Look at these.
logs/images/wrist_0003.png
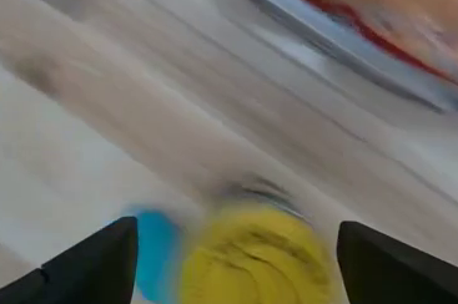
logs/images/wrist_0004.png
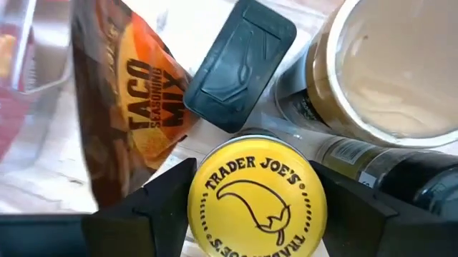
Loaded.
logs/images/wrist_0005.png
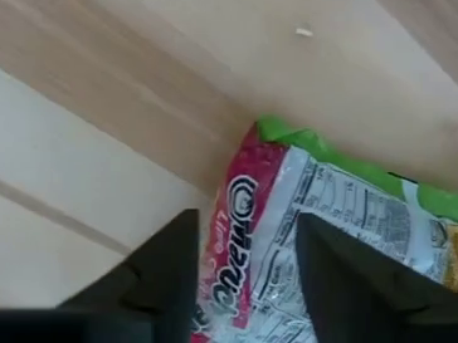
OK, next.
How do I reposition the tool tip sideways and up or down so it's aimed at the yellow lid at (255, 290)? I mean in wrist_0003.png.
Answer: About 0.2 in to the right and 0.6 in down.
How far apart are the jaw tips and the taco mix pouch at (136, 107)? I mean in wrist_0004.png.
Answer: That's about 2.4 in.
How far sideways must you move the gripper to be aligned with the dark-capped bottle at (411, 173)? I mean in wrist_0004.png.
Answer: Just about 2.4 in to the right.
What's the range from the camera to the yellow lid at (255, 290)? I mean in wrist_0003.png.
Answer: Depth: 4.4 in.
